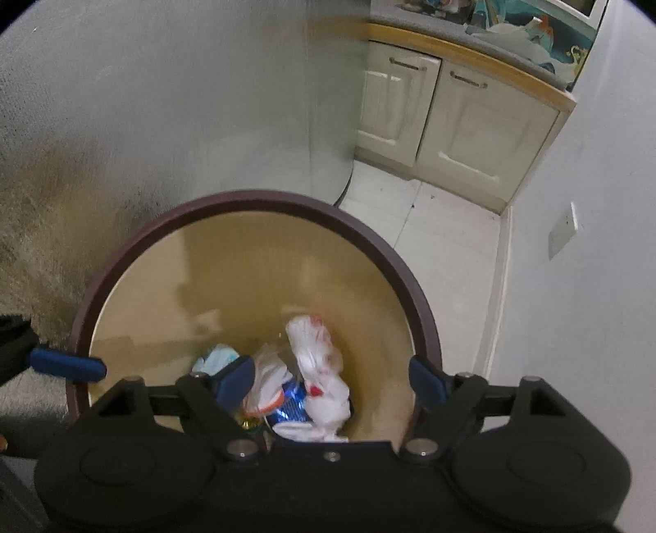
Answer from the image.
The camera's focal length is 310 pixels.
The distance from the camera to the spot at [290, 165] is 56 centimeters.
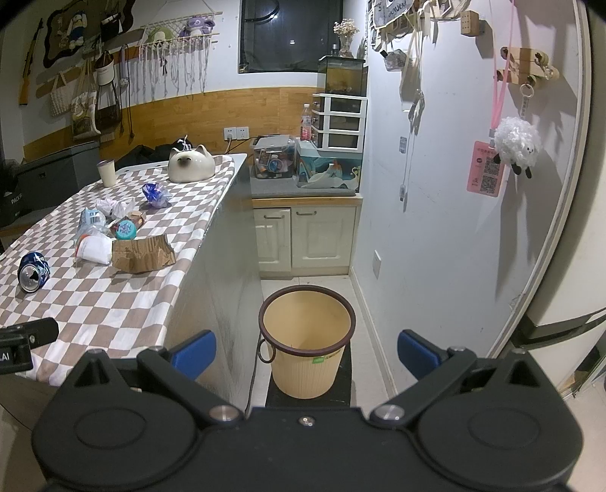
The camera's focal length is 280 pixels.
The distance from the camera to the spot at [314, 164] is 137 centimeters.
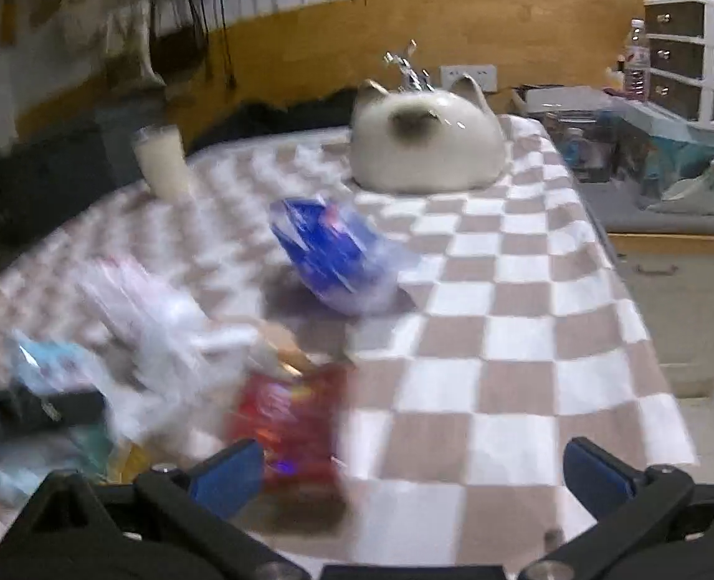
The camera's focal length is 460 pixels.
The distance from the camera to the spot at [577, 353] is 22 centimeters.
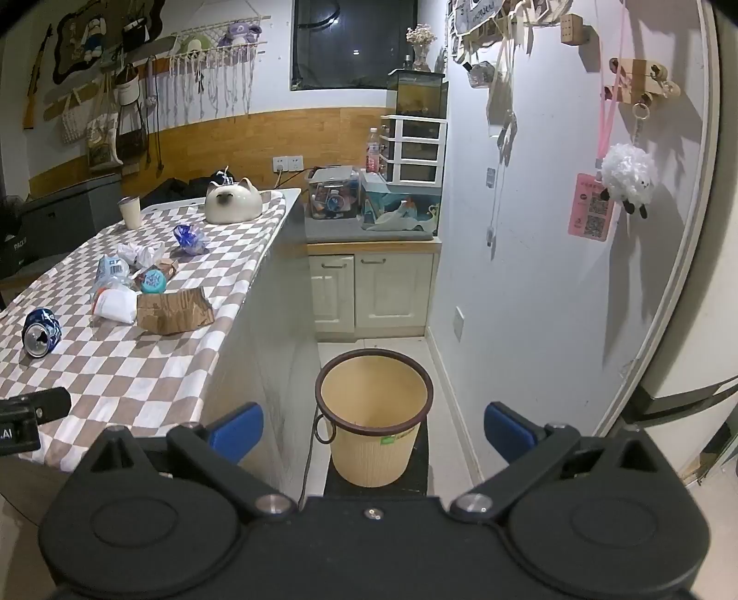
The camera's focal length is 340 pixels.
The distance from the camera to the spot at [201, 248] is 68 centimeters.
